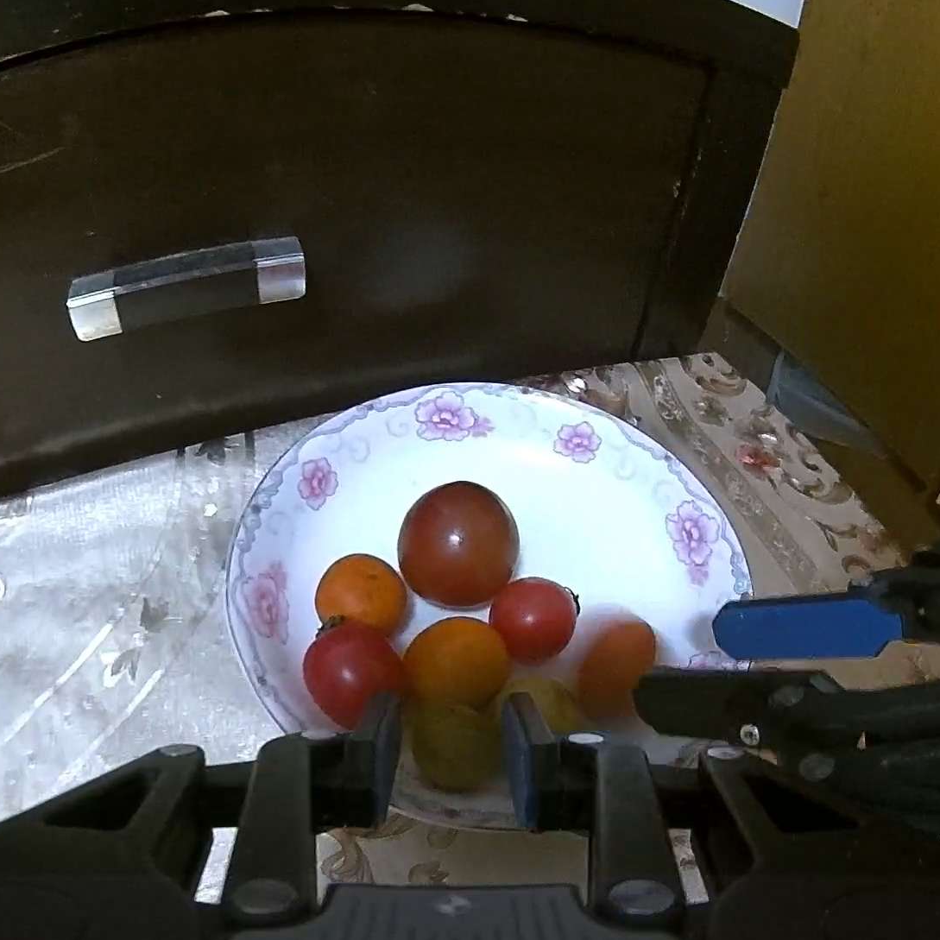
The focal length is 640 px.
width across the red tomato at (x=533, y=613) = 2.8 centimetres
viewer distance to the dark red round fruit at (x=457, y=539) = 20.6 centimetres
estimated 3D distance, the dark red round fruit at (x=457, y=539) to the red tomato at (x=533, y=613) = 3.4 centimetres
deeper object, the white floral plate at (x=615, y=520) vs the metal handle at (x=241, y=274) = the white floral plate
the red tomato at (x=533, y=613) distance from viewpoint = 20.5 centimetres
